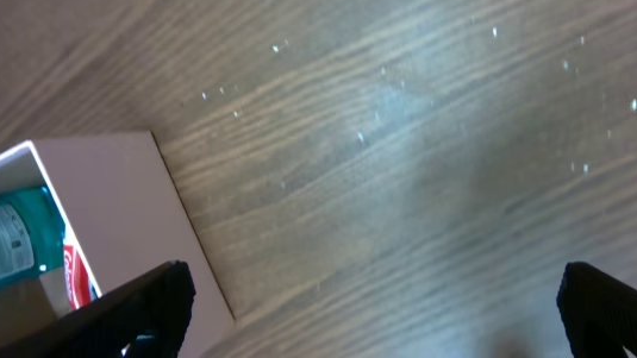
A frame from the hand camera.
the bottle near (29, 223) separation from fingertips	0.377 metres.
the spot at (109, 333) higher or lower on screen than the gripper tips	Lower.
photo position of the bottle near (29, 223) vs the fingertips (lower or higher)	Higher.
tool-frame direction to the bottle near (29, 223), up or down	Down.
